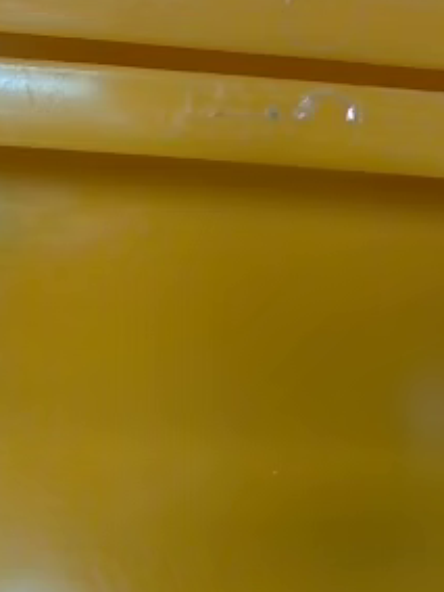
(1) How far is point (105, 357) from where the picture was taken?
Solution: 0.226 m
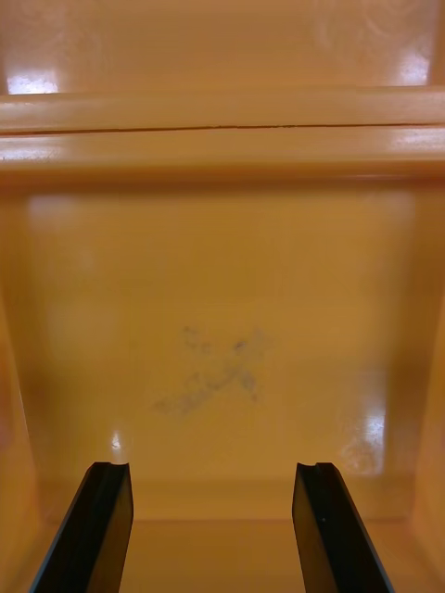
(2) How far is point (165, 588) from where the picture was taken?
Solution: 0.244 m
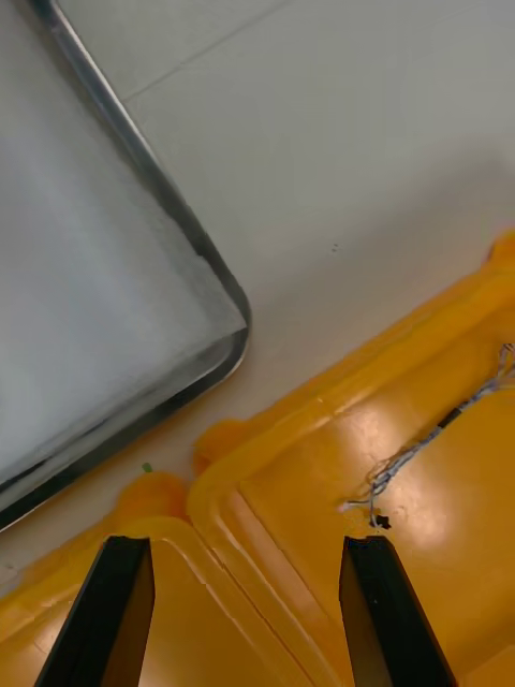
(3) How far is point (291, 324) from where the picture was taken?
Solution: 0.283 m
